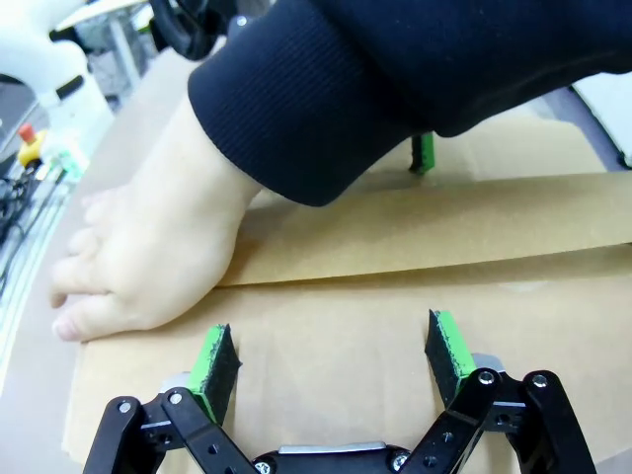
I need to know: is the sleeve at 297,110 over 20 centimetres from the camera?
No.
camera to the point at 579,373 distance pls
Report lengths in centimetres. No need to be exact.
13 centimetres.
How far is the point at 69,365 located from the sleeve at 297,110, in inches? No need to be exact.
12 inches.
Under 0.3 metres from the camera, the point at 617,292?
Yes.
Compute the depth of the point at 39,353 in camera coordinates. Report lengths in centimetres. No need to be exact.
26 centimetres.
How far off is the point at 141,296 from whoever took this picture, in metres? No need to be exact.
0.16 metres.
